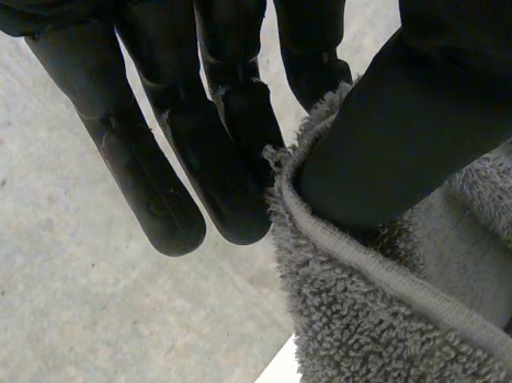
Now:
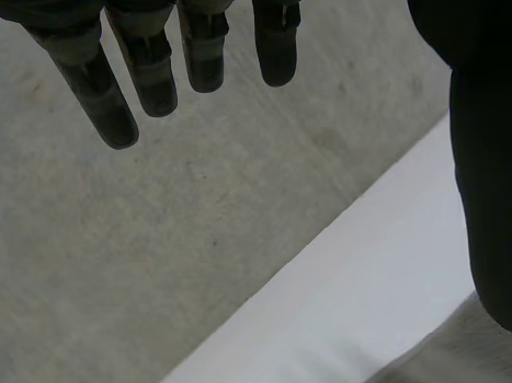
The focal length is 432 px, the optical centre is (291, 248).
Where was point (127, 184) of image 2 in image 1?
[77, 352]
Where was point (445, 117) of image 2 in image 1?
hidden
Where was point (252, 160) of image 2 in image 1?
[195, 309]
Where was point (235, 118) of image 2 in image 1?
[175, 275]
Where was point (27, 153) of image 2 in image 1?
out of view
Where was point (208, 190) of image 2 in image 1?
[156, 345]
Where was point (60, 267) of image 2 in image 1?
out of view
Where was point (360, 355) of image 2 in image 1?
out of view
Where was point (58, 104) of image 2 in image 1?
[8, 290]
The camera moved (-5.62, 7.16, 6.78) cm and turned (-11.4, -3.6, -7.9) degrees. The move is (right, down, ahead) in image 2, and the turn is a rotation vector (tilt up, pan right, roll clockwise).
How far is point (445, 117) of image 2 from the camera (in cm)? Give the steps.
In image 1: hidden, so can't triangulate
Depth ≈ 73.1 cm
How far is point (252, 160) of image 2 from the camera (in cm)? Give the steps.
In image 1: (195, 309)
Lens distortion: small
Corrected for the turn = (195, 309) rotated by (11.4, 3.6, 7.9) degrees = (222, 211)
Disparity in y = 211 − 160 = 51 px
Pixels from centre = 211 − 248 = -37 px
Depth = (focal length × move down − pixels from centre × move ahead) ÷ disparity = (432 × 7.16 − (-37) × 6.78) ÷ 51 = (3093.12 − (-250.86)) ÷ 51 = 3343.98 ÷ 51 = 65.6 cm
